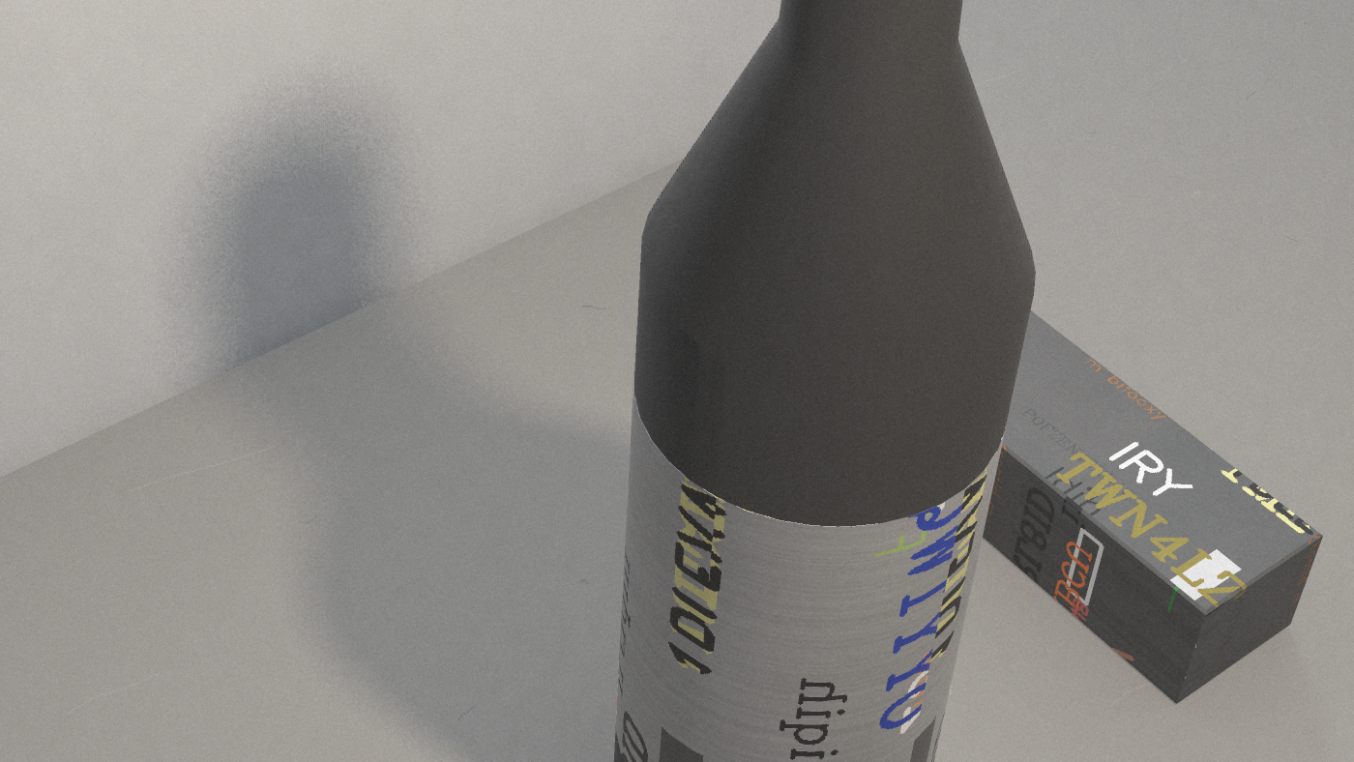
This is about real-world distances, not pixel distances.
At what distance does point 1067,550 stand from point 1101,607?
1.8 cm

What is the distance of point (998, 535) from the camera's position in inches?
24.82

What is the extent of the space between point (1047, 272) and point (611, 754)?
237 millimetres

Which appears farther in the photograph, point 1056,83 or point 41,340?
point 1056,83

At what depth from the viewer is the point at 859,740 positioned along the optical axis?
19.04 inches

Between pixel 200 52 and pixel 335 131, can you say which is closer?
pixel 200 52

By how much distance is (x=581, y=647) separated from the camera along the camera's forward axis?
0.602m

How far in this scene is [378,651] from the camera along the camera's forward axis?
23.52 inches

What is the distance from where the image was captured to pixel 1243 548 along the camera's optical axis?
589 mm

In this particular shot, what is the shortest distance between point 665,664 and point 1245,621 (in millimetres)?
188

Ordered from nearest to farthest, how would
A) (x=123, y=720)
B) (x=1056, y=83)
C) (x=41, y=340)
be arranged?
(x=123, y=720) → (x=41, y=340) → (x=1056, y=83)

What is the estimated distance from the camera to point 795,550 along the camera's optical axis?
439 millimetres

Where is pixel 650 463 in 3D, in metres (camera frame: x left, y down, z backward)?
(0.005, 0.016, -0.452)

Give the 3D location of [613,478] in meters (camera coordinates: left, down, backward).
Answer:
(0.018, 0.028, -0.647)

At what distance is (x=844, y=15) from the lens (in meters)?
0.381

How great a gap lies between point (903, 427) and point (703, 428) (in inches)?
1.51

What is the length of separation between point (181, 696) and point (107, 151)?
5.64 inches

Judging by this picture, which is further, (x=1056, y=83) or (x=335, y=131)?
(x=1056, y=83)

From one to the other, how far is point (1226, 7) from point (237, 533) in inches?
16.83

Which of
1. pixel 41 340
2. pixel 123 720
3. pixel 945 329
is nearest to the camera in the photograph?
pixel 945 329

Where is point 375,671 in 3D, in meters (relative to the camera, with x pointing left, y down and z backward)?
(0.079, 0.076, -0.592)

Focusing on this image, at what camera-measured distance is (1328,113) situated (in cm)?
79.2

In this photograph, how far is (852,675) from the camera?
466 millimetres
